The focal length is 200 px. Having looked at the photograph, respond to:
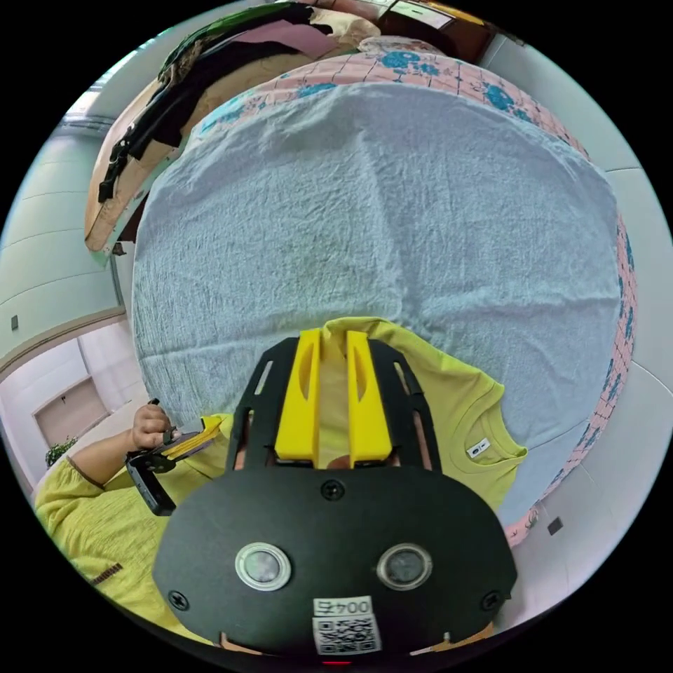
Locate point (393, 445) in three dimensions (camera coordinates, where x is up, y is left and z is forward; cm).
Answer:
(-3.6, -1.9, 6.1)

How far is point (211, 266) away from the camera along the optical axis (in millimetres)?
192

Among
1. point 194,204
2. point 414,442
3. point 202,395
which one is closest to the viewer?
point 414,442

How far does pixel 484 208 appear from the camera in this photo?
0.456 ft

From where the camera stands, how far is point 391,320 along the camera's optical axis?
0.638 ft

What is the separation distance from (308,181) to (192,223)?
15.4 cm

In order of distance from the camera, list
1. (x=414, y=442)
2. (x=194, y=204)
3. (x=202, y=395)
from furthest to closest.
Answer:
(x=202, y=395) → (x=194, y=204) → (x=414, y=442)

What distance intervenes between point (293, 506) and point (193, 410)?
34.2 centimetres

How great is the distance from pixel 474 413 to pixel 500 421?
60 mm

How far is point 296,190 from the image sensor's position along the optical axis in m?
0.161

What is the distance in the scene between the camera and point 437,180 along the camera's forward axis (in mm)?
138

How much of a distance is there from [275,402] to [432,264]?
18.0cm

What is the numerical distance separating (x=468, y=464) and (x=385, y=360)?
0.289m

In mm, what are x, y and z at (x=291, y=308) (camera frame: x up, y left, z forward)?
(36, 49, 204)

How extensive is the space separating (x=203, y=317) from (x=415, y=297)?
25.1cm

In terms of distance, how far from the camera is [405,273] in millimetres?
178

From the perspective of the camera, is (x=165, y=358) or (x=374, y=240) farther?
(x=165, y=358)

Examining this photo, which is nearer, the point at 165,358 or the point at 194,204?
the point at 194,204

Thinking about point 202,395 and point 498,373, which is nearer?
point 498,373

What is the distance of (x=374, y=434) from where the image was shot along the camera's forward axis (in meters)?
0.065

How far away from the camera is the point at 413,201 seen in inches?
5.91

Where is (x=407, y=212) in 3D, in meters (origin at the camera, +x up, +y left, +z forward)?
(0.122, -0.066, 0.155)

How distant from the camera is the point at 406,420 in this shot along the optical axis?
0.068 metres
